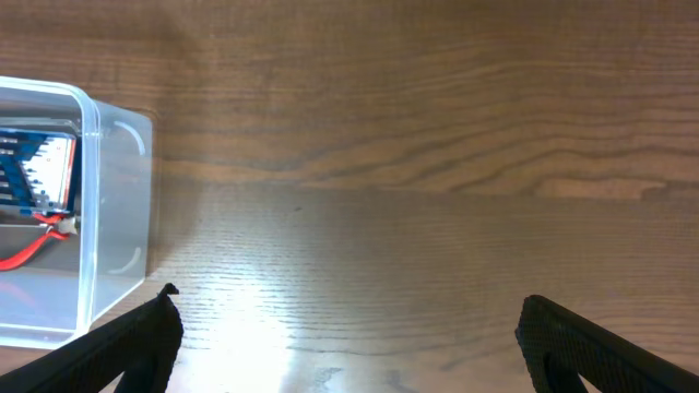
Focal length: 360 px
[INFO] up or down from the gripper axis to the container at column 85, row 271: down
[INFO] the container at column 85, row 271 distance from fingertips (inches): 9.1
